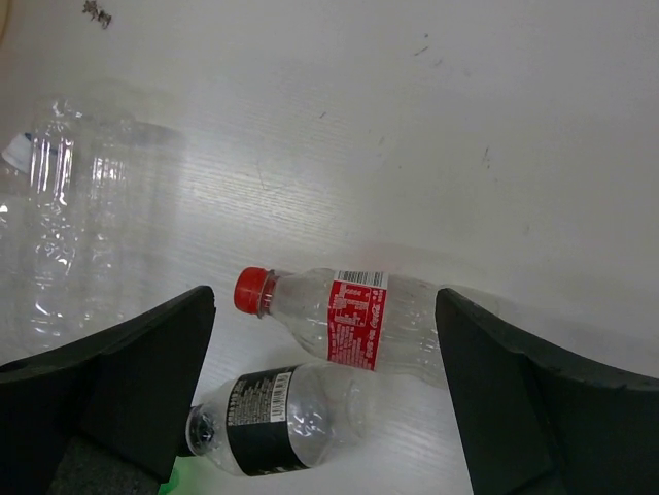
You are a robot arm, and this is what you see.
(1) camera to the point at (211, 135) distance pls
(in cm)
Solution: Somewhere near 30.3 cm.
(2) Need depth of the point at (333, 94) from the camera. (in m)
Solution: Estimated at 0.289 m.
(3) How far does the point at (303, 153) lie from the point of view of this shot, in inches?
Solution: The depth is 11.5 in.
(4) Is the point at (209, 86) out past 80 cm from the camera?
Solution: no
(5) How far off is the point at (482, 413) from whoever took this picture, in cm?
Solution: Approximately 9.9 cm.
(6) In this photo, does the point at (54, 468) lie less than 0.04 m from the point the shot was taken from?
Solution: no
